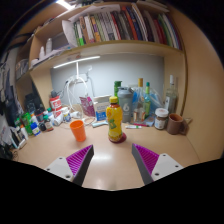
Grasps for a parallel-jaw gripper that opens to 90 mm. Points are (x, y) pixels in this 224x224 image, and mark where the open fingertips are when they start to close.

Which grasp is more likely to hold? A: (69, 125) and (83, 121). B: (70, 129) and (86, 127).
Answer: B

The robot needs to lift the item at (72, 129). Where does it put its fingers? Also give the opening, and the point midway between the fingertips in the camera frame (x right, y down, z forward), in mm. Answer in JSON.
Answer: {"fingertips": [[69, 131], [85, 126]], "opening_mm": 90, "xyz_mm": [-178, 89, 419]}

